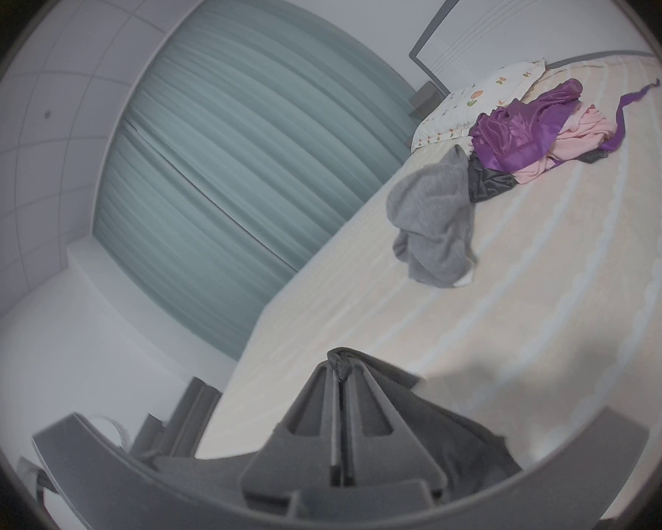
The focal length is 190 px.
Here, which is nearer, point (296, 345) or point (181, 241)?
point (296, 345)

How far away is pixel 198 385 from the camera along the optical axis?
1662 millimetres

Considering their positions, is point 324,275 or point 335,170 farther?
point 335,170

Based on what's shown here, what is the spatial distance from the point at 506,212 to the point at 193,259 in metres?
2.095

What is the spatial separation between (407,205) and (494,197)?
169 millimetres

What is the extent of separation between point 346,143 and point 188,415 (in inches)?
111.99

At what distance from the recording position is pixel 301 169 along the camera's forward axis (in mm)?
1296

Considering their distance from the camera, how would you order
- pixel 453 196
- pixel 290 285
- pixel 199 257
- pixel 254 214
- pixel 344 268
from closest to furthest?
pixel 453 196, pixel 344 268, pixel 290 285, pixel 254 214, pixel 199 257

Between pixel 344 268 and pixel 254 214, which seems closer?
pixel 344 268

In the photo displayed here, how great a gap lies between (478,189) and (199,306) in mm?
2369

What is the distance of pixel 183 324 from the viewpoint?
1.962m

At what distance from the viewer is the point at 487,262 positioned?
0.213 m

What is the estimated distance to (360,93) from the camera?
41.98 inches

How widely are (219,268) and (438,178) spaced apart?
1.823m

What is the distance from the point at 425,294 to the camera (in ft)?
0.904

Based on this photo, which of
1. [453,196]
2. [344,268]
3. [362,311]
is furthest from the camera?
[344,268]

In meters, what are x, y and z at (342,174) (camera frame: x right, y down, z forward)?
(0.083, -0.652, 1.307)

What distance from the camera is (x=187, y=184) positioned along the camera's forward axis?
1318mm

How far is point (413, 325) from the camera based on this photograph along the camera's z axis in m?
0.255

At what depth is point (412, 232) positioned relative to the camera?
0.951ft

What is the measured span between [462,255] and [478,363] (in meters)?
0.130

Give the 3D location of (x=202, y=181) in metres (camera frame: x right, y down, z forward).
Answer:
(-1.052, -0.673, 1.317)

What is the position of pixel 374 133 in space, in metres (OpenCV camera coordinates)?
(0.309, -0.935, 1.186)
